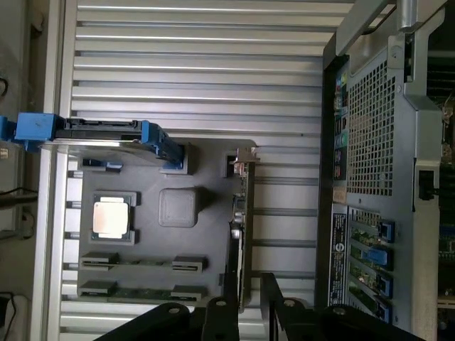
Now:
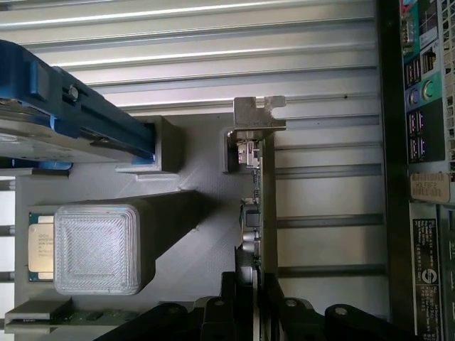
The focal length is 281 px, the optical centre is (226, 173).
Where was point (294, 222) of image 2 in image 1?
[264, 211]
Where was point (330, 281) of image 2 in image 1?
[283, 249]
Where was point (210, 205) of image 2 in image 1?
[213, 197]
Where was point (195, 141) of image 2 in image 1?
[205, 155]
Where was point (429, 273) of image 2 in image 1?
[340, 245]
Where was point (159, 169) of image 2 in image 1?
[186, 173]
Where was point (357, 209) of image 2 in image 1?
[302, 205]
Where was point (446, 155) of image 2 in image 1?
[346, 177]
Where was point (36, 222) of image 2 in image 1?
[99, 201]
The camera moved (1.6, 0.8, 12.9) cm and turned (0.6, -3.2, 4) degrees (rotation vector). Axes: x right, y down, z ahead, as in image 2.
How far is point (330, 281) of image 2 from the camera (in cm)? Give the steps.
Same point in image 1: (283, 249)
Lens distortion: small
Without the rotation = (283, 249) rotated by (-0.6, 3.2, -4) degrees = (305, 248)
Parallax in y = 248 - 281 = -33 px
Pixels from centre = 248 - 173 = 75 px
Depth = (focal length * move down - pixels from centre * move ahead) / parallax = (281 * 0.8 - 75 * 12.9) / (-33) = (224.8 - 967.5) / (-33) = -742.7 / (-33) = 22.5 cm
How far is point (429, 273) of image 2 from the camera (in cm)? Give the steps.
Same point in image 1: (340, 245)
Lens distortion: small
Without the rotation = (340, 245) rotated by (-0.6, 3.2, -4) degrees = (364, 241)
Parallax in x = 364 - 429 = -65 px
Pixels from centre = 364 - 226 = 138 px
Depth = (focal length * move right - pixels from centre * move ahead) / parallax = (281 * 1.6 - 138 * 12.9) / (-65) = (449.6 - 1780.2) / (-65) = -1330.6 / (-65) = 20.5 cm
